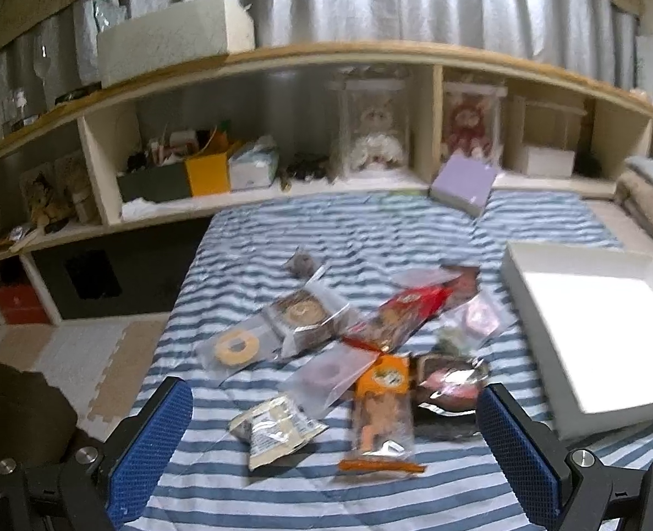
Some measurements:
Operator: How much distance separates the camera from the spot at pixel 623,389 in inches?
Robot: Depth: 10.7 inches.
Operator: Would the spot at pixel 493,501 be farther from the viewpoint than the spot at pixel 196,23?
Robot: no
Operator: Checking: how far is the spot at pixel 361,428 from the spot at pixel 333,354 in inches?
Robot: It's about 3.7 inches.
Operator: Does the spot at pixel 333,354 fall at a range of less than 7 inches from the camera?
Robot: no
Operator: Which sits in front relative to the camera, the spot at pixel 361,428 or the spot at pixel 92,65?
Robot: The spot at pixel 361,428, by the look of it.
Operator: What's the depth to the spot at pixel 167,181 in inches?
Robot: Close to 27.1 inches.
